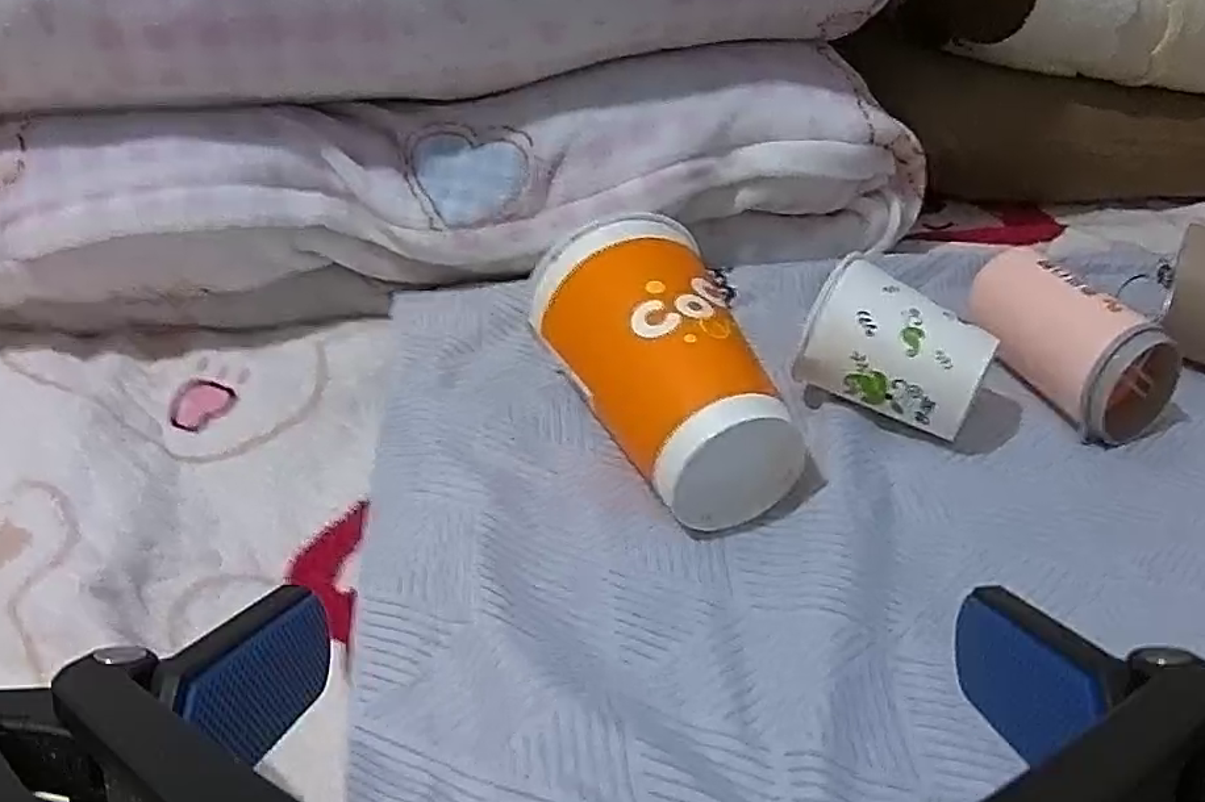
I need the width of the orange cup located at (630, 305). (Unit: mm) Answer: 66 millimeters
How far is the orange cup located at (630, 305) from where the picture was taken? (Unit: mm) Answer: 402 millimeters
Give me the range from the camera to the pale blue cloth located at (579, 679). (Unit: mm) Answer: 313 millimeters
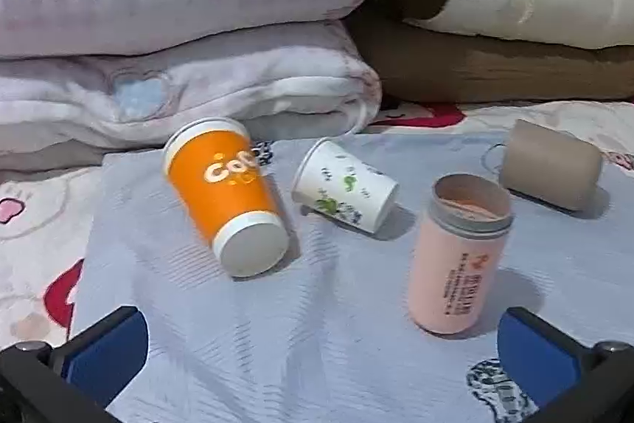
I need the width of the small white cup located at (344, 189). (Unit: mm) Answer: 56 millimeters
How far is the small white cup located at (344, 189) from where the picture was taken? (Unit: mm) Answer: 471 millimeters
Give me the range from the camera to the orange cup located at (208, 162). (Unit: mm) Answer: 454 millimeters
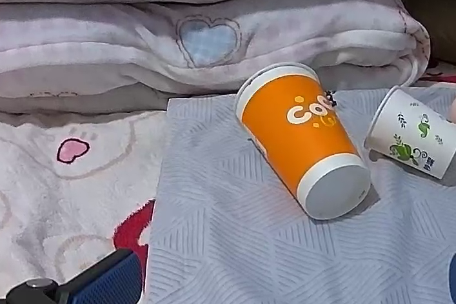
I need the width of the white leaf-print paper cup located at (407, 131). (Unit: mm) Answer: 55 millimeters
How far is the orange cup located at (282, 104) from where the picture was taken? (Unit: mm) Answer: 405 millimeters
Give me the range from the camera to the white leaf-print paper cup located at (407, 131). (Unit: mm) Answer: 416 millimeters
